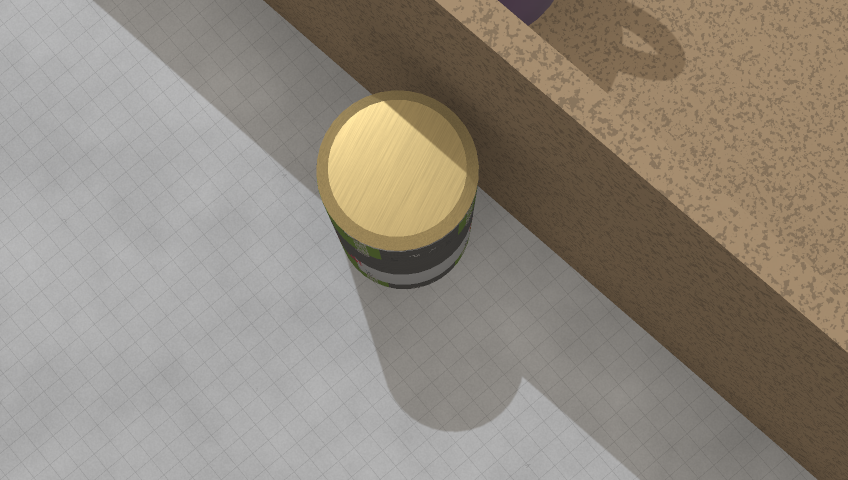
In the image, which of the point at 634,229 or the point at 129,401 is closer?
the point at 634,229

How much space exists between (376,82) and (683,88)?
0.128 meters

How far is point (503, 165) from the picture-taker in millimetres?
579

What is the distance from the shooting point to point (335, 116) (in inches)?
26.20

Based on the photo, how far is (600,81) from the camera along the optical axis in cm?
66.4

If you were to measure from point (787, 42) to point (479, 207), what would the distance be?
0.469 ft

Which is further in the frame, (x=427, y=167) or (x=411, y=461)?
(x=411, y=461)

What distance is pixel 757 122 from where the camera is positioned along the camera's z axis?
661mm

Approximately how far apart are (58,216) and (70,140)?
32 millimetres

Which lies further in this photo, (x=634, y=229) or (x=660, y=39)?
(x=660, y=39)

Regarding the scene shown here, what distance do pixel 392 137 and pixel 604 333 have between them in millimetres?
166

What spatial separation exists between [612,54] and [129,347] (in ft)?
0.751

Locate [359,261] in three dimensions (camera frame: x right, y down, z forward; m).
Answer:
(-0.024, 0.008, 0.600)

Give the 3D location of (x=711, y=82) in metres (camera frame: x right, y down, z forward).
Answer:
(0.117, -0.064, 0.663)

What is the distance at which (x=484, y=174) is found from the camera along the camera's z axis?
0.626 m

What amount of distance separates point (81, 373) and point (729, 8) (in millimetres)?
302

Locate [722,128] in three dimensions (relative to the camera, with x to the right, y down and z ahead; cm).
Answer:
(12.1, -4.5, 66.1)

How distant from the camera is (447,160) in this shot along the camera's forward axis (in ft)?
1.729

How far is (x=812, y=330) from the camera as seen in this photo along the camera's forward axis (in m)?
0.441

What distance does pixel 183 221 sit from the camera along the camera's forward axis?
26.00 inches

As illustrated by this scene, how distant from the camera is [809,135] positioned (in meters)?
0.660
